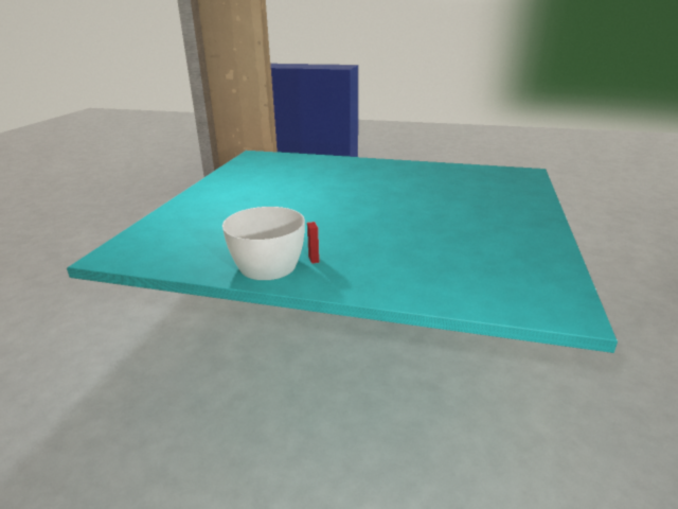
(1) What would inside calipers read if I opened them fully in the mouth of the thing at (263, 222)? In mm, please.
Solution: 179
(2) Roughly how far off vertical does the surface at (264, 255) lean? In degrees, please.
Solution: 9
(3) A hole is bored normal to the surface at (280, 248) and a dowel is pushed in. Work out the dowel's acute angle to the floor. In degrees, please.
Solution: 7
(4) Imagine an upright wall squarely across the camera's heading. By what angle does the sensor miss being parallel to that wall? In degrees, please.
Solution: 28
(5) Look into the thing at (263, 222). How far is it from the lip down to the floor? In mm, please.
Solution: 109
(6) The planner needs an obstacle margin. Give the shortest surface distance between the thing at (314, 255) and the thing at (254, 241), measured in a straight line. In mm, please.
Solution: 11
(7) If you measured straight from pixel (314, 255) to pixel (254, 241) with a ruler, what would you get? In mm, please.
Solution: 176
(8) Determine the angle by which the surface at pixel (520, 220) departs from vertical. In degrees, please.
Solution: 90
